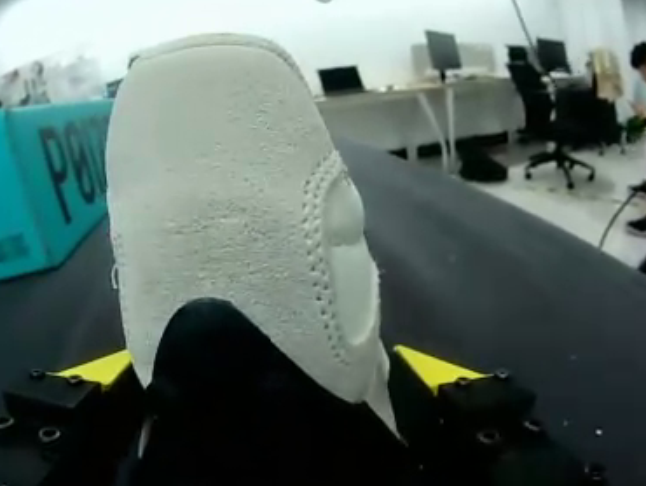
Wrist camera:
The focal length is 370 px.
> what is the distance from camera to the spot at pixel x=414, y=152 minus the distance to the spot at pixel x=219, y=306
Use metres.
3.40
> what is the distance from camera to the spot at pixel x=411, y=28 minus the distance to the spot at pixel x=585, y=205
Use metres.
0.98
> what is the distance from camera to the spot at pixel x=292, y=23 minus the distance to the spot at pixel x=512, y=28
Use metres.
-0.49
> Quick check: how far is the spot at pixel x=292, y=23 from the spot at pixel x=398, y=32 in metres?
1.01
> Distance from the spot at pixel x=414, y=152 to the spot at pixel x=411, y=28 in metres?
1.22
